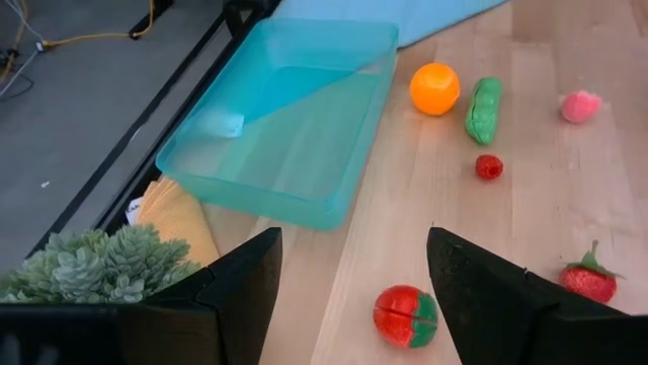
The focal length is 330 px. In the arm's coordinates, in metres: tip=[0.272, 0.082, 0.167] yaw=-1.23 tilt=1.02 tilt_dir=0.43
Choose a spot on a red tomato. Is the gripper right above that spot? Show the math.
Red tomato: at (406, 316)
Going straight down, the gripper lands at: (377, 355)
Gap right in the image ≈ 0.023 m
Gap up in the image ≈ 0.016 m
Image right, in the arm's axes = (cos(yaw), sin(yaw)) = (cos(-1.23), sin(-1.23)) = (0.334, -0.942)
Image up, in the arm's axes = (-sin(yaw), cos(yaw)) = (0.942, 0.334)
Move = gap right · image right + gap up · image up = 0.023 · (0.334, -0.942) + 0.016 · (0.942, 0.334) = (0.023, -0.016) m
New position = tip + move = (0.272, 0.082) + (0.023, -0.016) = (0.295, 0.066) m
Distance to move = √(0.023² + (-0.016)²) = 0.028 m
Lined up (within 0.02 m)? 0.028 ≥ 0.02, so no
